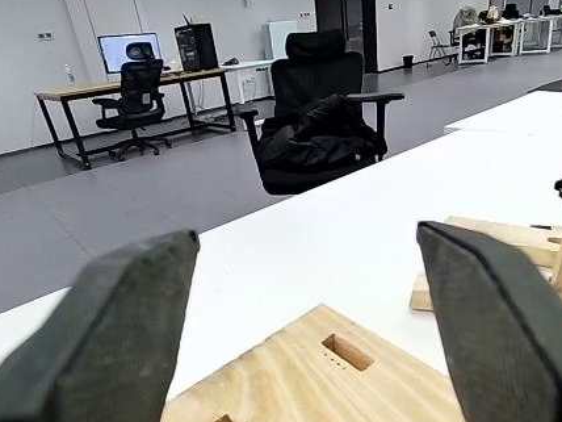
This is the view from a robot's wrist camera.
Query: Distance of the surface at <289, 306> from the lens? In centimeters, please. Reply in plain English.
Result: Looking through the camera, the surface at <289, 306> is about 36.3 cm away.
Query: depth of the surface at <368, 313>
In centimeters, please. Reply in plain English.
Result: The camera sees the surface at <368, 313> at a depth of 34.2 cm.
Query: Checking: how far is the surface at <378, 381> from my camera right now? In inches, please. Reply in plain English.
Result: From the viewpoint of this photo, the surface at <378, 381> is 9.1 in away.
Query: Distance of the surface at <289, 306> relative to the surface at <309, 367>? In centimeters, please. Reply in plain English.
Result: The direct distance between the surface at <309, 367> and the surface at <289, 306> works out to 11.8 cm.
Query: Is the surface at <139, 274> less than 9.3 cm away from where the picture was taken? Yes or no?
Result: Yes
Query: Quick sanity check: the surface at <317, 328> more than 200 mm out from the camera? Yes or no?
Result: Yes
